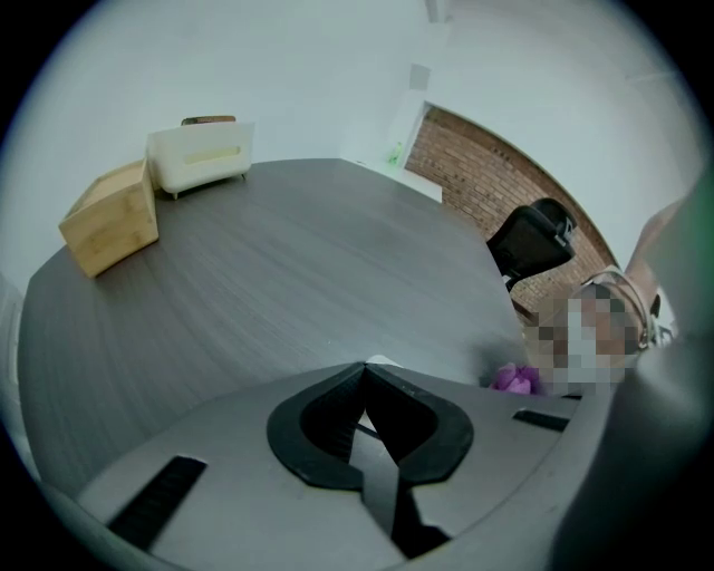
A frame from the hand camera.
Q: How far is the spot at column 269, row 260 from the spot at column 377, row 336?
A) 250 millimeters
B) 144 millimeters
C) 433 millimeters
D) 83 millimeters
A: B) 144 millimeters
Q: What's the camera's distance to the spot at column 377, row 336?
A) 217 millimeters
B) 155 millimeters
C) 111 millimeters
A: B) 155 millimeters
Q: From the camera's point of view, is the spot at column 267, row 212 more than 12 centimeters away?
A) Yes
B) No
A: A) Yes
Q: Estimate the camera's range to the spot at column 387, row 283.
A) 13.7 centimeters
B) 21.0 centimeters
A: B) 21.0 centimeters
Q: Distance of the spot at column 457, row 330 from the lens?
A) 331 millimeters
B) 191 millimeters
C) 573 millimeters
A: B) 191 millimeters
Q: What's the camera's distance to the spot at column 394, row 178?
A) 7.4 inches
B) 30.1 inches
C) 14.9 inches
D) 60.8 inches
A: B) 30.1 inches
